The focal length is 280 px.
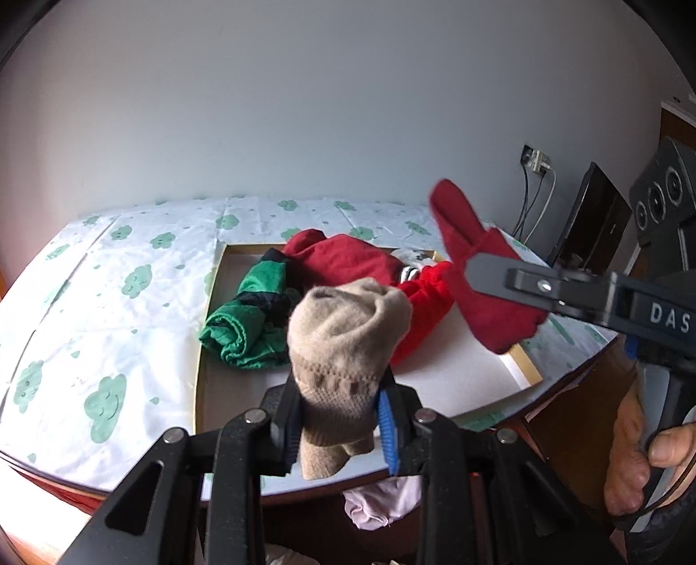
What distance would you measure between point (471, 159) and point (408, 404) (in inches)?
32.61

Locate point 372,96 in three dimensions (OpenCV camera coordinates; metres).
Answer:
(0.061, -0.444, 0.536)

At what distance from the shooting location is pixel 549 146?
2.442ft

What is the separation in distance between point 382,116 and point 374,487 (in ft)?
2.36

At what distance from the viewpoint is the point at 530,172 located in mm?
782

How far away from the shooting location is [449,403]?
22.0cm

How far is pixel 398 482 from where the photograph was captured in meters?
0.26

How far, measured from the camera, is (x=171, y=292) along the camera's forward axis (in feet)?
0.90

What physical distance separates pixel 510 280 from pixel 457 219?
1.86 inches

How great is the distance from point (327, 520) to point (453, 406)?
196 millimetres

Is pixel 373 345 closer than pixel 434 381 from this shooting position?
Yes

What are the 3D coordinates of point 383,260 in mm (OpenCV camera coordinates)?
(39, -24, 304)

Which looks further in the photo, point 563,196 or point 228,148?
point 563,196

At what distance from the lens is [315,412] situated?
0.302 feet

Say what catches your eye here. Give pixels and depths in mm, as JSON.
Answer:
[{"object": "white tray", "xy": [527, 370], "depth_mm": 237}]

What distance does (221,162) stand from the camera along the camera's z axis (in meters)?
0.52

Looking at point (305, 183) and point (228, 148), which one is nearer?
point (228, 148)

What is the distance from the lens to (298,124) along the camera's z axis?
53.1 cm
